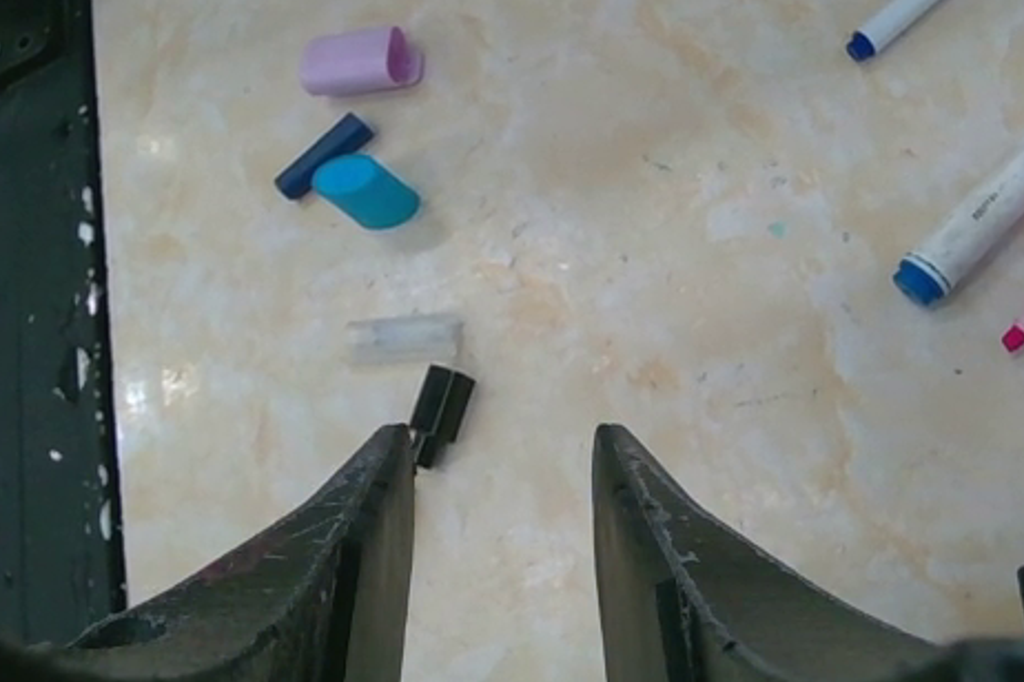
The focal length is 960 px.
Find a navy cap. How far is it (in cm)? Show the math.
Location: (322, 156)
Edges: (279, 193), (364, 122)
Apparent span = sqrt((364 - 279)^2 + (193 - 122)^2) = 111 px
Actual span ≈ 4.2 cm
Depth = focal length * actual span / apparent span = 960 * 4.2 / 111 = 36.3 cm
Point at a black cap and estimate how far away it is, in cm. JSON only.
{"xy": [442, 410], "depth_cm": 31.1}
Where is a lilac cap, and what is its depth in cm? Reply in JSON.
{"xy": [360, 60], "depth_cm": 35.6}
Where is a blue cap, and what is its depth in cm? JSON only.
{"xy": [366, 191], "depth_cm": 32.7}
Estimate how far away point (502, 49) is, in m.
0.356
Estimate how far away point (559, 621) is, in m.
0.288
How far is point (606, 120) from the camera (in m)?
0.331
